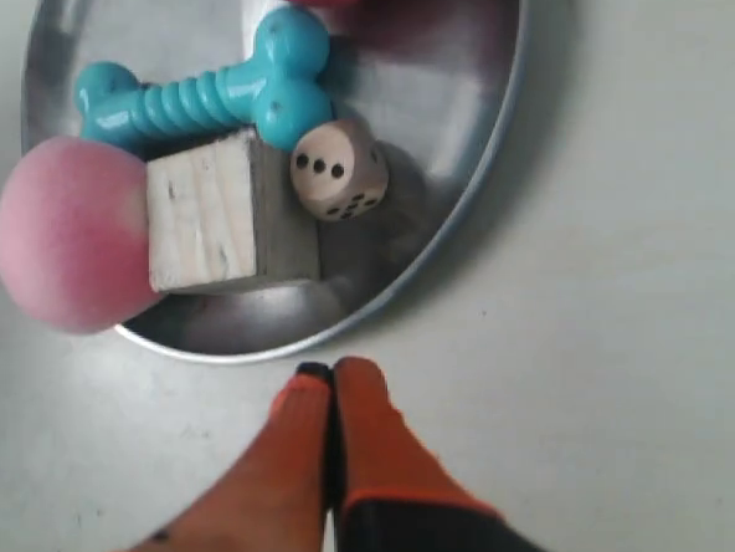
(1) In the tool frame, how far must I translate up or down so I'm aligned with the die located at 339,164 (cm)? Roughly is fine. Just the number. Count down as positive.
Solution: -2
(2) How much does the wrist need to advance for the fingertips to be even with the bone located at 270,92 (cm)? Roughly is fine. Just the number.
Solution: 15
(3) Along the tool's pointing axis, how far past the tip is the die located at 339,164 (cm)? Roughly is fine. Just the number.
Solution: 12
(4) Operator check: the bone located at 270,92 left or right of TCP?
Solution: left
